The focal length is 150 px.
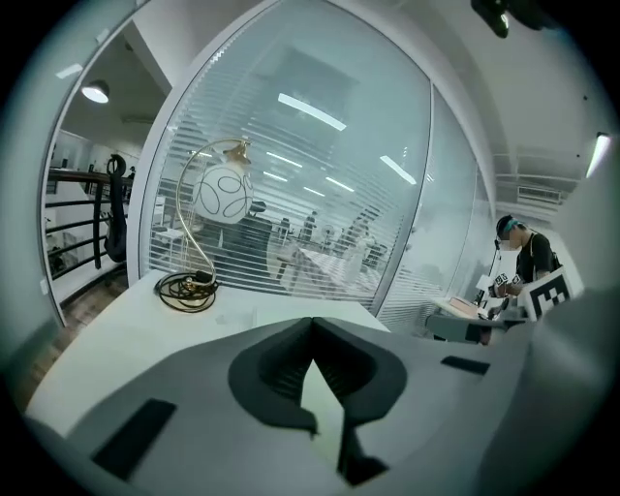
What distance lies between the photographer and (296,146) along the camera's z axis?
1.307 ft

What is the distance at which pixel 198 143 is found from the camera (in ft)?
0.982

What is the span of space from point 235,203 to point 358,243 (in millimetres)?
470

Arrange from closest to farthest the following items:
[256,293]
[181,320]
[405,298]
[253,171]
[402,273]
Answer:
[181,320], [253,171], [256,293], [402,273], [405,298]

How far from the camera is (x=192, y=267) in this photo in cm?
37.5

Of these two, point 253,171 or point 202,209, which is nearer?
point 202,209

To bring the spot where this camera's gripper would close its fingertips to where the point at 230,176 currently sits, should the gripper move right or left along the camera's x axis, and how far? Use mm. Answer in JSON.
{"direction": "left", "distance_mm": 154}

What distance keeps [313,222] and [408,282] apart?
68.3 cm

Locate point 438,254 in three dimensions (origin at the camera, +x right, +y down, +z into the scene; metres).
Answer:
(0.900, 0.040, 0.837)

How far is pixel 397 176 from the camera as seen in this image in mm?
552

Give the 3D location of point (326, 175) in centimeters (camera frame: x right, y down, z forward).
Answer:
(5.5, -24.3, 45.5)

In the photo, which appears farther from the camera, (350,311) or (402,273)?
(402,273)

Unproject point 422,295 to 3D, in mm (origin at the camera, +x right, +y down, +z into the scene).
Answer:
(825, 348, 892)

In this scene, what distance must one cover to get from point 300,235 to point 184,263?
38.0 cm

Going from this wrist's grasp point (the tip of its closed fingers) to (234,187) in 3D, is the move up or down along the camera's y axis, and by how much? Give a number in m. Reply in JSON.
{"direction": "up", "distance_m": 0.166}

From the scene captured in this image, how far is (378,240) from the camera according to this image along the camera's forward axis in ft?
1.995

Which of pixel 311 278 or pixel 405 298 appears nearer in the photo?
pixel 311 278

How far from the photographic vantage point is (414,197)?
2.026 feet

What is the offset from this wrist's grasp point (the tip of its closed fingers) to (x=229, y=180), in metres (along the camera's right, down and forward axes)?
(-0.154, -0.176, 0.121)

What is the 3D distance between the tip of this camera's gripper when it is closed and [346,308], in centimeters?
48.6

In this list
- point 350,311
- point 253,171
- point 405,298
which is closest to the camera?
point 253,171

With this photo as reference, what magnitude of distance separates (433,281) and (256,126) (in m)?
1.376

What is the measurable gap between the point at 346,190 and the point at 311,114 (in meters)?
0.285

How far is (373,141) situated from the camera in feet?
1.554

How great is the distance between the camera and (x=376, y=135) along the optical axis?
0.470 meters

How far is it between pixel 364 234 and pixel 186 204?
2.035ft

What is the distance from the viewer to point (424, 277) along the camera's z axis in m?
0.828
